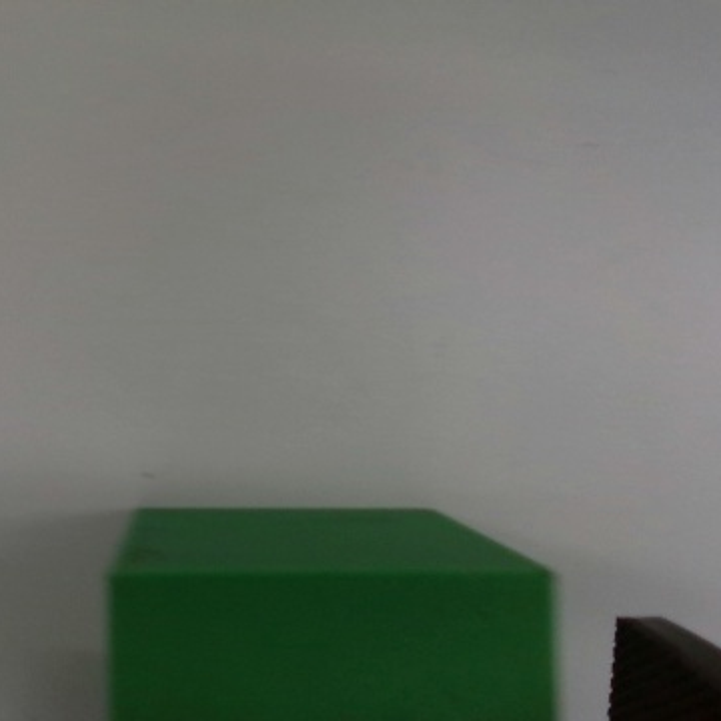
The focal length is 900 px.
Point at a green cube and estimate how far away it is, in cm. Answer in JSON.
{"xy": [297, 613], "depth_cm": 10.8}
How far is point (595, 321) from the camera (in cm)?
15.4
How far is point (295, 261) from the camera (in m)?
0.152
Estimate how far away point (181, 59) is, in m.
0.150
